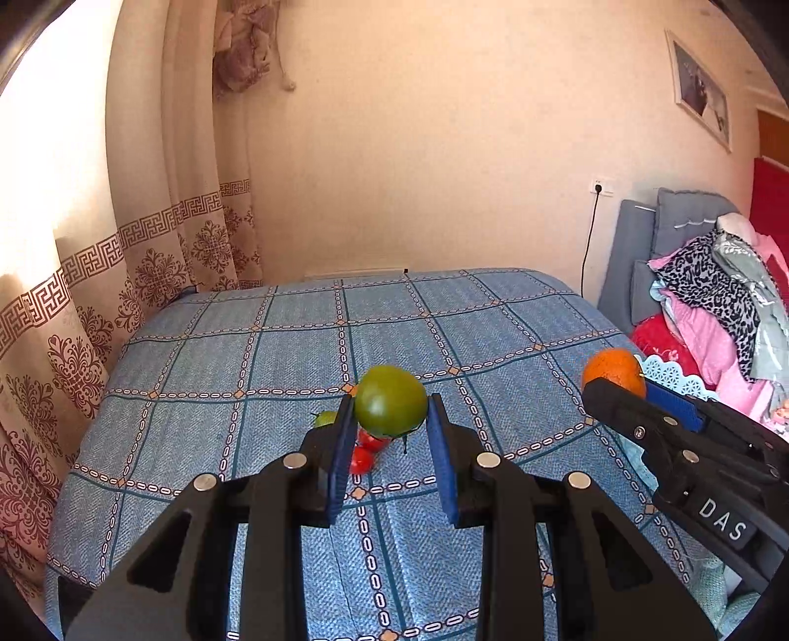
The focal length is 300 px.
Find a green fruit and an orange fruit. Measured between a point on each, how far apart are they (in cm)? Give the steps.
Green fruit: at (390, 404), depth ≈ 11.0 cm
Orange fruit: at (617, 366), depth ≈ 11.4 cm
Offset in the image plane ≈ 10.8 cm
Depth offset = 11.4 - 11.0 = 0.4 cm
Distance = √(offset in the image plane² + depth offset²) = √(10.8² + 0.4²) = 10.8 cm
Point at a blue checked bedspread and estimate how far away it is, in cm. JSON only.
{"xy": [217, 386], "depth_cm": 31.7}
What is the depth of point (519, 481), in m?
0.068
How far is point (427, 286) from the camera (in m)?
0.547
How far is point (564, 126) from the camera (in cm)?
93.9
